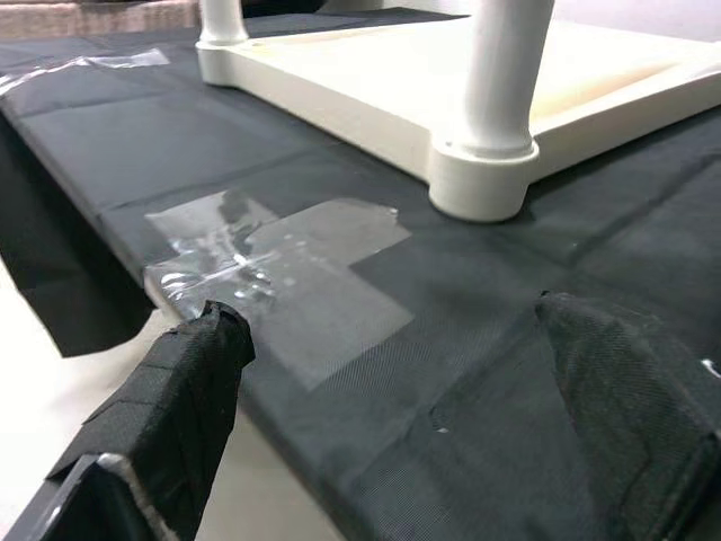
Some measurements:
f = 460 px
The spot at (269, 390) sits 158 mm from the camera.
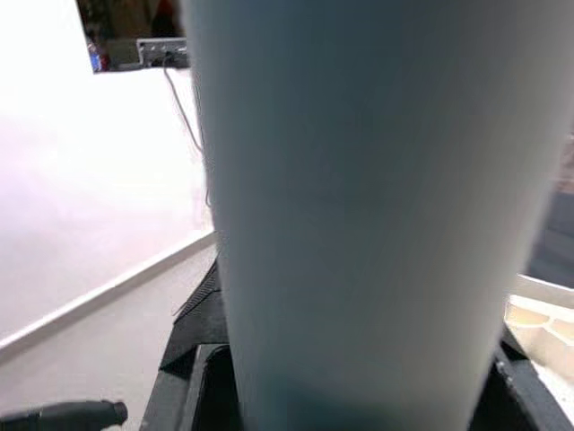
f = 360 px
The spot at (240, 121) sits 48 mm from the camera.
